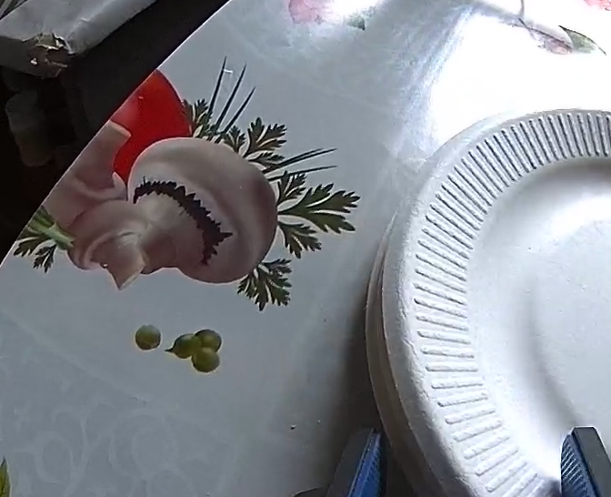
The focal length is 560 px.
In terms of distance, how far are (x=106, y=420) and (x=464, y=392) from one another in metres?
0.09

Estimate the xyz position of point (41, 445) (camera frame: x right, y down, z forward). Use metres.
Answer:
(-0.075, 0.049, 0.133)

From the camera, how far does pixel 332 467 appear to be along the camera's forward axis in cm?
13.3

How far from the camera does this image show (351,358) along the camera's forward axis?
15.0 centimetres

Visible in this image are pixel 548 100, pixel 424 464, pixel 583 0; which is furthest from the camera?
pixel 583 0

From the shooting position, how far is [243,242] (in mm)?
171

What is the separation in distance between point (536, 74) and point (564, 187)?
97 millimetres

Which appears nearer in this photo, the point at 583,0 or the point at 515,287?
the point at 515,287

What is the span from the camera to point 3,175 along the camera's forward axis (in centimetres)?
56.4

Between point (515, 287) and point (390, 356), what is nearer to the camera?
point (390, 356)

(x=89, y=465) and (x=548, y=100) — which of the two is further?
(x=548, y=100)

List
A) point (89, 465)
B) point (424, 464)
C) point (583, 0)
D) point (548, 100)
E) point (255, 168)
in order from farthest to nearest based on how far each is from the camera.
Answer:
point (583, 0) → point (548, 100) → point (255, 168) → point (89, 465) → point (424, 464)

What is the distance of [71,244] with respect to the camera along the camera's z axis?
6.41 inches

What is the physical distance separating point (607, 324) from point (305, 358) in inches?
3.36

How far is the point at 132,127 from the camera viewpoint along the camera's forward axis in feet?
0.59

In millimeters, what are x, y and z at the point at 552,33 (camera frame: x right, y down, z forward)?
(121, -115, 255)

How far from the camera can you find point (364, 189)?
0.601 feet

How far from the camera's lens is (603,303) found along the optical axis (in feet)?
0.47

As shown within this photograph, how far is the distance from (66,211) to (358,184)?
0.314ft

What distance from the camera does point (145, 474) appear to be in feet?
0.43

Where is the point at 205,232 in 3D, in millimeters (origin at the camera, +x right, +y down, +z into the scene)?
(-31, -5, 173)

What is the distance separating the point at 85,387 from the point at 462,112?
0.17 meters

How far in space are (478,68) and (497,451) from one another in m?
0.17
